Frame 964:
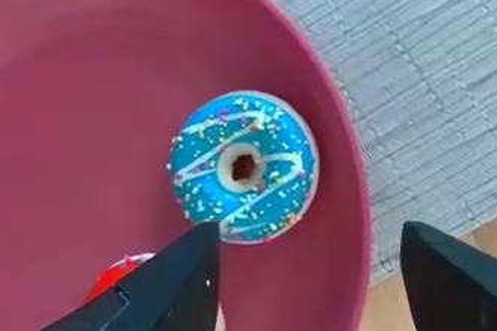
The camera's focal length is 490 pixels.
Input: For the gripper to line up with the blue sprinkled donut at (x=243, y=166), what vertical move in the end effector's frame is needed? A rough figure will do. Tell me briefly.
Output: Jog 1 mm up.
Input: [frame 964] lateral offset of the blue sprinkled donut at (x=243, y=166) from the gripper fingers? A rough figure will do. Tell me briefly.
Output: It comes to 21 mm to the left.
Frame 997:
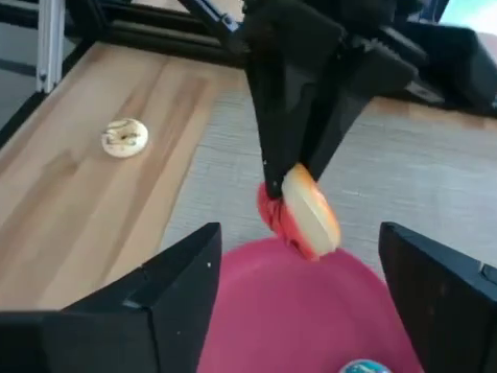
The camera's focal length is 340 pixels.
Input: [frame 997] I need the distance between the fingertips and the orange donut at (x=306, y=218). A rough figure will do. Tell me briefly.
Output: Approximately 32 mm.
